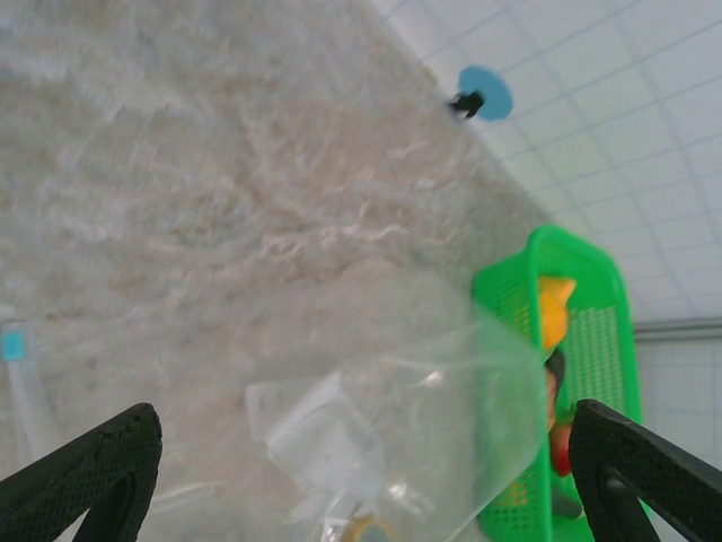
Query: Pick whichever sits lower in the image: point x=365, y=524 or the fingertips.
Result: In the image, point x=365, y=524 appears lower than the fingertips.
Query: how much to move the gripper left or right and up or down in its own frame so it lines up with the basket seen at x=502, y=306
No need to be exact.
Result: Shift 15 cm right and 18 cm down.
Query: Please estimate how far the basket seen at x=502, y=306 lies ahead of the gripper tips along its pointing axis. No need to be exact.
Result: Still 34 cm.
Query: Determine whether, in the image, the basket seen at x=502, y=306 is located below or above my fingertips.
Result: The basket seen at x=502, y=306 appears above the fingertips in the image.
